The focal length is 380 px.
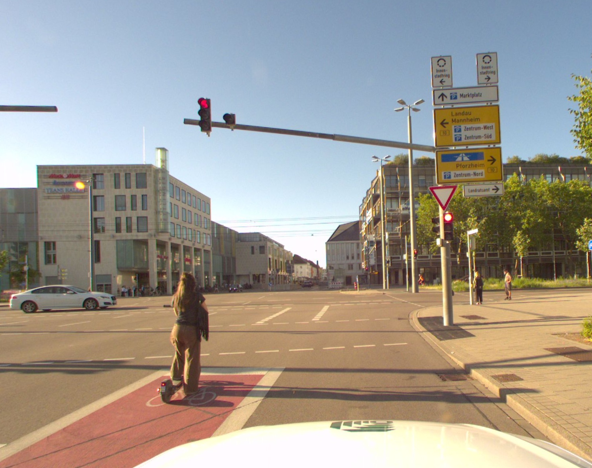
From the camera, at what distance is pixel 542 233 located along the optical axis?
5261 centimetres

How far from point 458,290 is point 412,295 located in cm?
487

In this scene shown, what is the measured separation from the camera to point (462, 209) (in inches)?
2092

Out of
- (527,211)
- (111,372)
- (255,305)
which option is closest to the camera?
(111,372)

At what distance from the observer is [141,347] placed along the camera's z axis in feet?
29.8

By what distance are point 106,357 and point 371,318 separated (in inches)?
318

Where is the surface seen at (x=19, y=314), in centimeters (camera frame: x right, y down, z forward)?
(-1402, 429, 2214)

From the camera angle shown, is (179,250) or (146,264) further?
(179,250)

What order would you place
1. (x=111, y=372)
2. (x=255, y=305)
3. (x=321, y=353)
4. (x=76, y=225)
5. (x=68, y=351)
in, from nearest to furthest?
(x=111, y=372) → (x=321, y=353) → (x=68, y=351) → (x=255, y=305) → (x=76, y=225)

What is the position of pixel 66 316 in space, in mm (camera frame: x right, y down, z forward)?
(-10220, 3848, 19161)

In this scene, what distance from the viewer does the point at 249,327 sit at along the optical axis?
11927mm

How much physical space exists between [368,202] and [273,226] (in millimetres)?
37907

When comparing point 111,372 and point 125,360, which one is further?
point 125,360

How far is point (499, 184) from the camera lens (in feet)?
34.2

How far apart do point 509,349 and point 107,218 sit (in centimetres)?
6945

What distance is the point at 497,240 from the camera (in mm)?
55254

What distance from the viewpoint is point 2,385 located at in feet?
20.5

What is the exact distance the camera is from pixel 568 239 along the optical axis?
56200 millimetres

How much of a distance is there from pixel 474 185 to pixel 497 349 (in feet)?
17.9

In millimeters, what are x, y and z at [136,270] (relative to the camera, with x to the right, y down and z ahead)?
(-25476, 6256, 68083)

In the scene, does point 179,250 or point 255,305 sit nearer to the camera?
point 255,305

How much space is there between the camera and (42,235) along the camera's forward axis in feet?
222

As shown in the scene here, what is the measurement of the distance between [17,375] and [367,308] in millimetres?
13096
